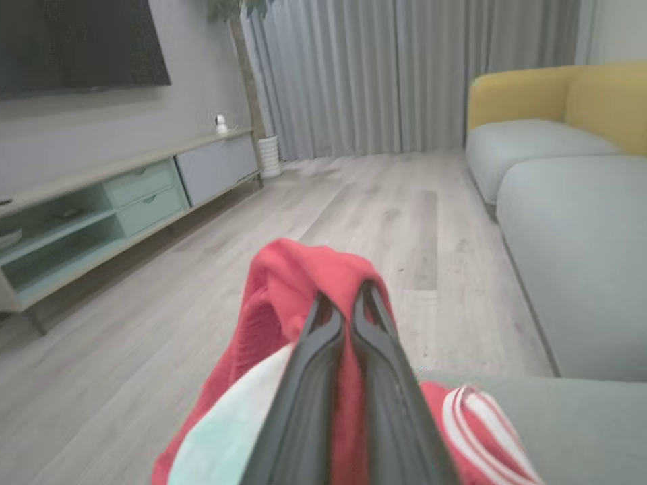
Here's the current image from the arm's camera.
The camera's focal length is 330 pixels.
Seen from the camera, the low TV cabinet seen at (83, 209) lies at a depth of 65.0 in.
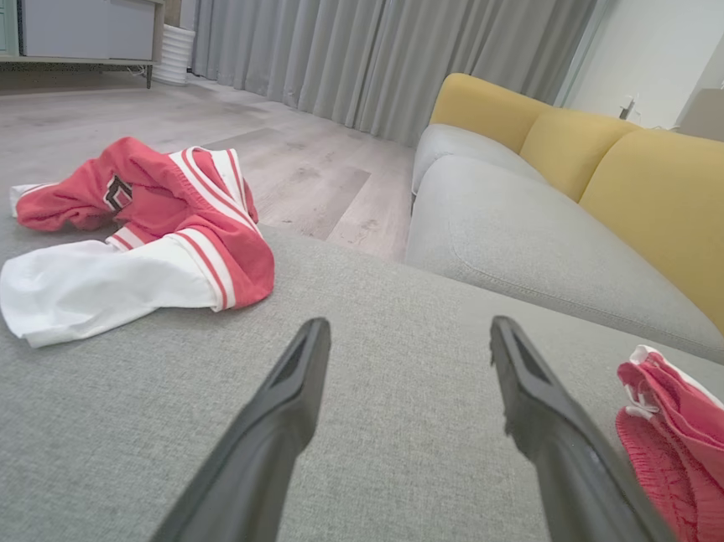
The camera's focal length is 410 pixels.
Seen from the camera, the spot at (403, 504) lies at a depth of 7.6 in.
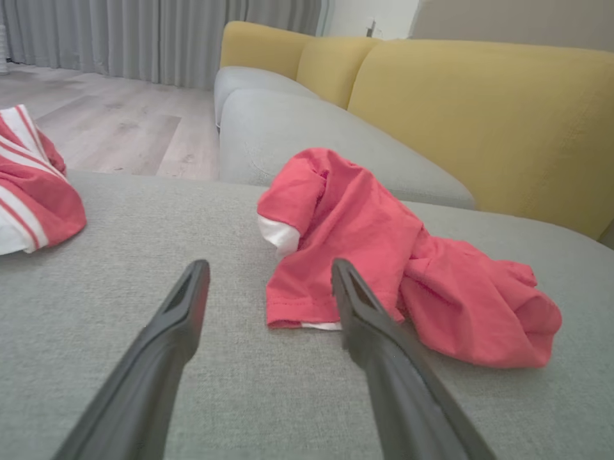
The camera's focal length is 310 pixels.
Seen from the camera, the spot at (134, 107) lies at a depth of 82.9 in.
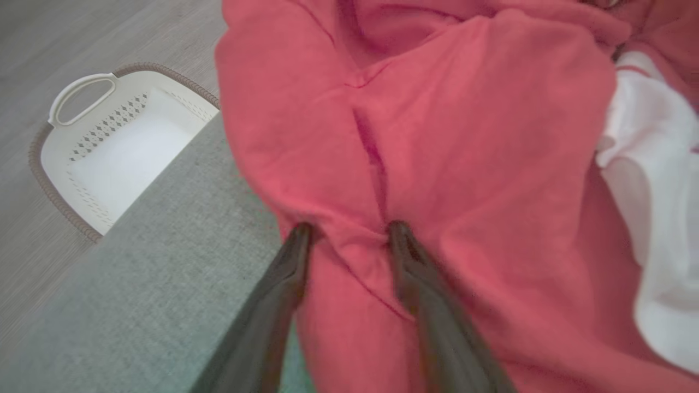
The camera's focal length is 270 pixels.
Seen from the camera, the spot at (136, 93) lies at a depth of 17.2 in.
